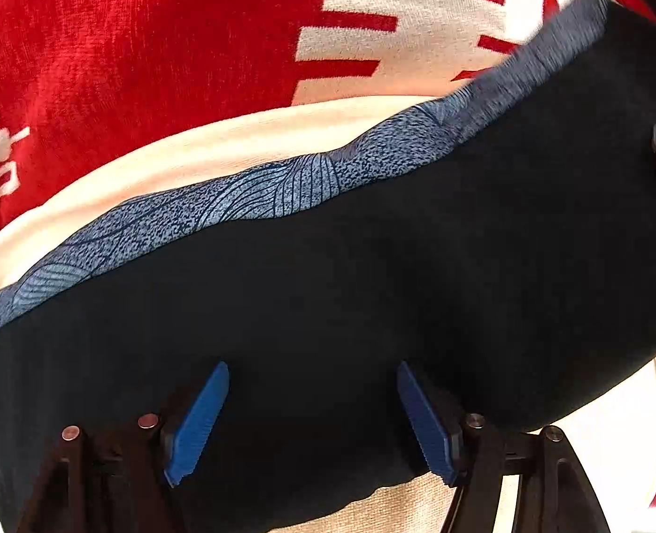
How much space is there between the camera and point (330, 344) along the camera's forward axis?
0.119 m

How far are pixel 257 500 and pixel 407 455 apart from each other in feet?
0.209

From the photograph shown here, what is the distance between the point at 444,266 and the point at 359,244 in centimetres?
4.1

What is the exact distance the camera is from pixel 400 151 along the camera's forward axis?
0.480ft

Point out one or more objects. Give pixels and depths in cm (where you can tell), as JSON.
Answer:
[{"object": "cream blanket", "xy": [170, 154], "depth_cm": 12.7}, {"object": "pants", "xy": [358, 295], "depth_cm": 12.7}, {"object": "blue-grey patterned band", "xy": [264, 192]}]

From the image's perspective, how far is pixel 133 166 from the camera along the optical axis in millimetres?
123

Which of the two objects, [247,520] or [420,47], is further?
[420,47]

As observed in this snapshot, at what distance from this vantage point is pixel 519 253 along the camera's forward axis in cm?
11.3

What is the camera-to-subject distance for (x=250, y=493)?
86mm

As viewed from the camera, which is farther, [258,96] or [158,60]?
[258,96]

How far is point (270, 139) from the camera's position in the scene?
13.7cm

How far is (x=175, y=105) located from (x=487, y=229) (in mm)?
163

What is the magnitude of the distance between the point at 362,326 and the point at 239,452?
0.074m

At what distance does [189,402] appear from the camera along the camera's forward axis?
7.9 cm

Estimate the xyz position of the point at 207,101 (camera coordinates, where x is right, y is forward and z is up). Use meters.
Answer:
(-0.058, 0.119, 0.084)

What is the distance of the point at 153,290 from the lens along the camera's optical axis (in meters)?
0.118

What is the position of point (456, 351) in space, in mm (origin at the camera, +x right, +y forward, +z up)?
(57, 116, -36)
